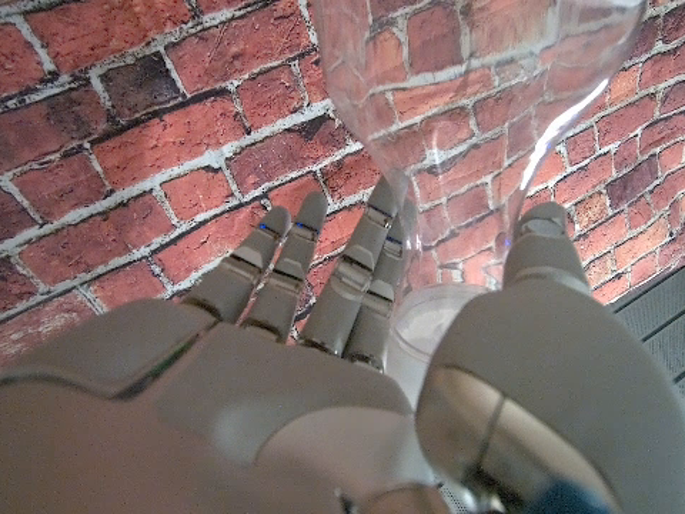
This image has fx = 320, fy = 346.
Who is nearer to the camera, the surface at (53, 193) or the surface at (680, 300)?
Answer: the surface at (53, 193)
What's the range from the camera to the surface at (123, 279)?
Answer: 0.475m
what is distance of the surface at (674, 337) to the camera
Answer: 1.394m
Please tell me the depth of the surface at (17, 26) as seen from the camera.
Answer: 0.387m
